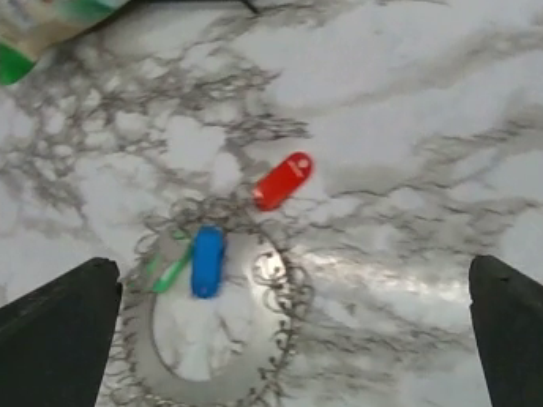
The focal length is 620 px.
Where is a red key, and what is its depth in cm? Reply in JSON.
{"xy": [283, 180], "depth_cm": 40.8}
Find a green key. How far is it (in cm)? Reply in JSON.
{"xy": [169, 268], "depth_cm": 43.2}
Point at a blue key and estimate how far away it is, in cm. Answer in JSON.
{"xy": [207, 261], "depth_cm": 41.3}
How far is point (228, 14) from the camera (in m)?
0.48
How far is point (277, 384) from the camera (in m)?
0.38
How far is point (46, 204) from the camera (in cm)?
51.6
